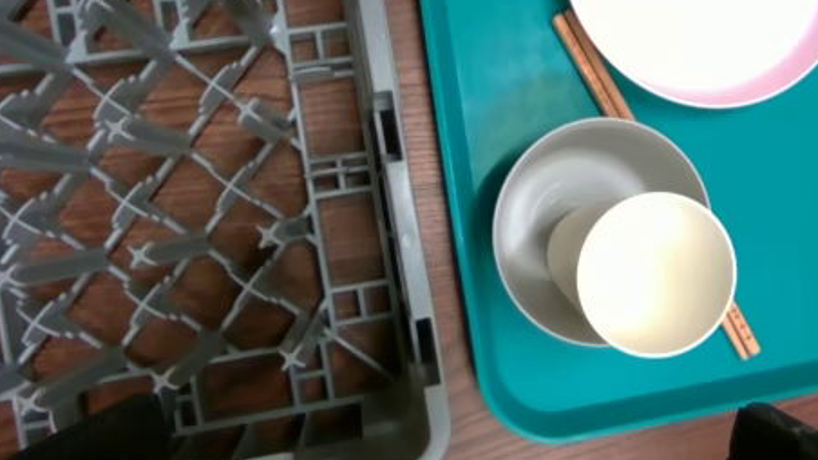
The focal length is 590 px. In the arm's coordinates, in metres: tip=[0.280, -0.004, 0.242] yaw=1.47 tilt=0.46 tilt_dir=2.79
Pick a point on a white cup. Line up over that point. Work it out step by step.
White cup: pixel (641, 254)
Going straight down, the gripper lands at: (406, 295)
Gap right in the picture ~ 0.107 m
Gap up in the picture ~ 0.016 m
Picture right, in the arm's axes = (cos(yaw), sin(yaw)) = (cos(1.47), sin(1.47)) = (0.101, 0.995)
Picture up, in the arm's axes = (-sin(yaw), cos(yaw)) = (-0.995, 0.101)
Move = gap right * picture right + gap up * picture up = 0.107 * (0.101, 0.995) + 0.016 * (-0.995, 0.101) = (-0.005, 0.108) m
Target = tip + move = (0.280, -0.004) + (-0.005, 0.108) = (0.275, 0.104) m
Distance to move = sqrt((-0.005)**2 + 0.108**2) = 0.108 m
Lined up to begin with (within 0.02 m)? 0.108 >= 0.02, so no
